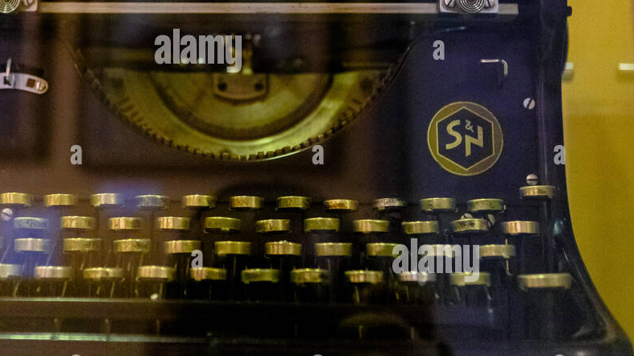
**Question:** What is the direct line distance between the typewriter keyboard seen at <235, 257> and the vintage typewriter seen at <235, 174> (mm)?
**Answer:** 38 mm

**Question:** Guess how far the typewriter keyboard is from the lens. (Unit: mm)
**Answer:** 445 mm

**Question:** Is the camera more than 600 mm away from the s&n logo badge? True or false?
**Answer:** False

